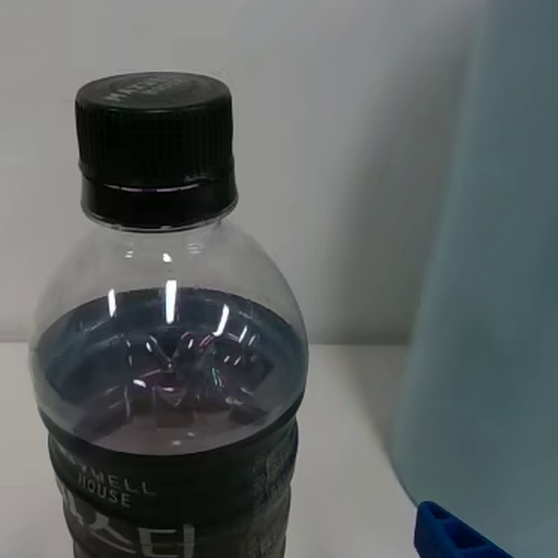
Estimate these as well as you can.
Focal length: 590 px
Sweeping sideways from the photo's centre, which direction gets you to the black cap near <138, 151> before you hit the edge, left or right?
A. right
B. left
B
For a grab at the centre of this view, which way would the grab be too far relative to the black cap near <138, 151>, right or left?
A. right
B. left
A
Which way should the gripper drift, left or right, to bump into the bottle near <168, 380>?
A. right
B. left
B
